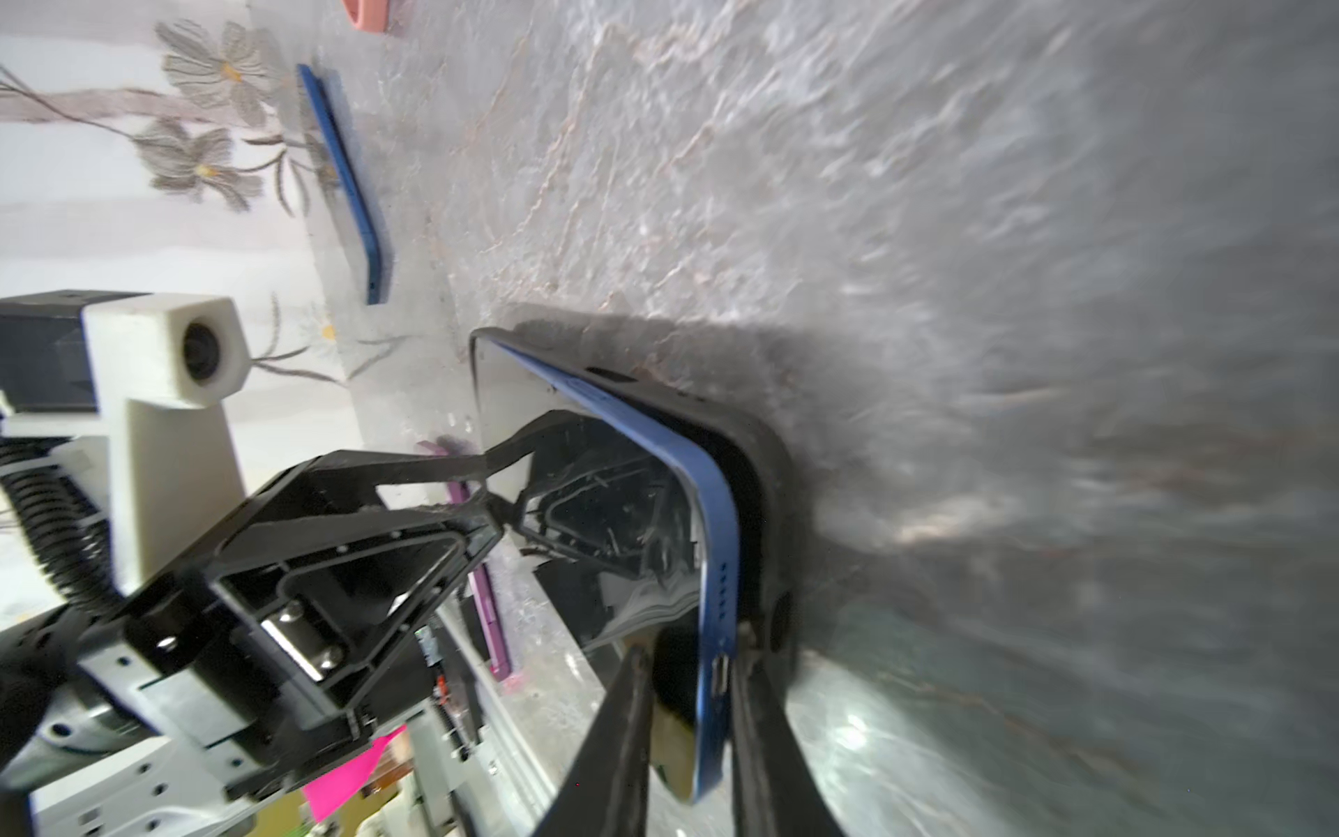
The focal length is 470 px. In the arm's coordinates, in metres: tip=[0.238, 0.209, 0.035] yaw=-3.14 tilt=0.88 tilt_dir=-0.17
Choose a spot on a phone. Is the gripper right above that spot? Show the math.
Phone: pixel (634, 547)
Where the gripper would land: (681, 671)
Gap right in the picture ≈ -0.018 m
Gap up in the picture ≈ 0.016 m
Picture right, in the arm's axes = (cos(yaw), sin(yaw)) = (cos(-3.14), sin(-3.14)) = (-1.000, -0.002)
Picture up, in the arm's axes = (-sin(yaw), cos(yaw)) = (0.002, -1.000)
Move = gap right × picture right + gap up × picture up = -0.018 × (-1.000, -0.002) + 0.016 × (0.002, -1.000) = (0.018, -0.016) m
Target = tip + move = (0.238, 0.209) + (0.018, -0.016) = (0.256, 0.193) m
Length of the move = √(0.018² + (-0.016)²) = 0.024 m
Lined up (within 0.02 m)? 0.024 ≥ 0.02, so no
